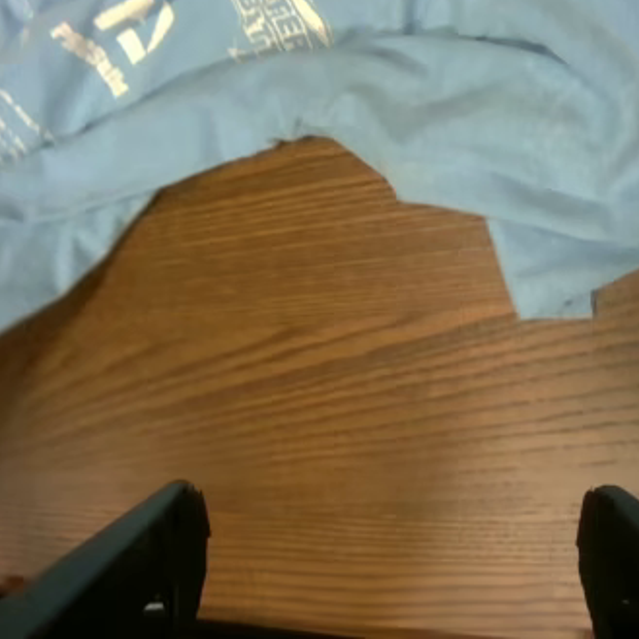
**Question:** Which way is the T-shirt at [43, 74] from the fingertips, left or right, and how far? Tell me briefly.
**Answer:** Maybe 0.22 m to the left.

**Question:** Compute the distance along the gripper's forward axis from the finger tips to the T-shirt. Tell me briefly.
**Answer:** Roughly 0.34 m ahead of the tips.

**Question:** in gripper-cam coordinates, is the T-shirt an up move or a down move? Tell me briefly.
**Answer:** Up, toward the T-shirt.

